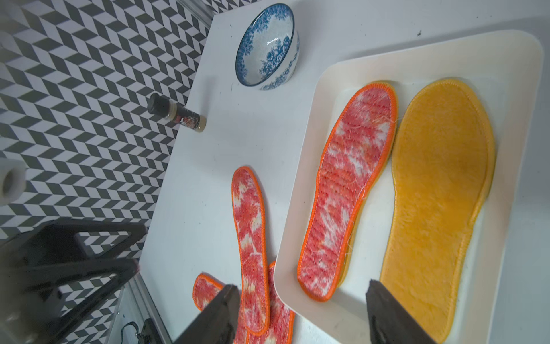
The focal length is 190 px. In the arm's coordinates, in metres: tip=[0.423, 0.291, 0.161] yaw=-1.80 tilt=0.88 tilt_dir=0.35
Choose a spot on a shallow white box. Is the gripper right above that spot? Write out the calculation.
Shallow white box: pixel (495, 60)
Where the gripper would land: (362, 256)
Offset right in the image ~ 0.130 m
Offset up in the image ~ 0.161 m
Image right, in the arm's axes = (cos(yaw), sin(yaw)) = (cos(-1.80), sin(-1.80)) = (-0.227, -0.974)
Image up, in the arm's axes = (-sin(yaw), cos(yaw)) = (0.974, -0.227)
Move = offset right * image right + offset up * image up = 0.130 * (-0.227, -0.974) + 0.161 * (0.974, -0.227) = (0.127, -0.163) m
Target = tip + move = (0.423, 0.291) + (0.127, -0.163) = (0.550, 0.128) m
Length of the move = sqrt(0.127**2 + (-0.163)**2) = 0.207 m
Lined up (within 0.02 m)? 0.207 >= 0.02, so no
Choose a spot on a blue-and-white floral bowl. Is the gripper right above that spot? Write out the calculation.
Blue-and-white floral bowl: pixel (268, 52)
Where the gripper would land: (362, 256)
Offset right in the image ~ -0.127 m
Offset up in the image ~ 0.310 m
Image right, in the arm's axes = (cos(yaw), sin(yaw)) = (cos(-1.80), sin(-1.80)) = (-0.227, -0.974)
Image up, in the arm's axes = (-sin(yaw), cos(yaw)) = (0.974, -0.227)
Move = offset right * image right + offset up * image up = -0.127 * (-0.227, -0.974) + 0.310 * (0.974, -0.227) = (0.331, 0.053) m
Target = tip + move = (0.423, 0.291) + (0.331, 0.053) = (0.754, 0.344) m
Length of the move = sqrt(0.331**2 + 0.053**2) = 0.335 m
Lined up (within 0.02 m)? 0.335 >= 0.02, so no
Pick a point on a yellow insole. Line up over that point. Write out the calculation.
Yellow insole: pixel (444, 148)
Where the gripper would land: (362, 256)
Offset right in the image ~ 0.086 m
Offset up in the image ~ 0.096 m
Image right, in the arm's axes = (cos(yaw), sin(yaw)) = (cos(-1.80), sin(-1.80)) = (-0.227, -0.974)
Image up, in the arm's axes = (-sin(yaw), cos(yaw)) = (0.974, -0.227)
Move = offset right * image right + offset up * image up = 0.086 * (-0.227, -0.974) + 0.096 * (0.974, -0.227) = (0.074, -0.106) m
Target = tip + move = (0.423, 0.291) + (0.074, -0.106) = (0.497, 0.185) m
Length of the move = sqrt(0.074**2 + (-0.106)**2) = 0.129 m
Already lined up (within 0.02 m)? 0.129 >= 0.02, so no
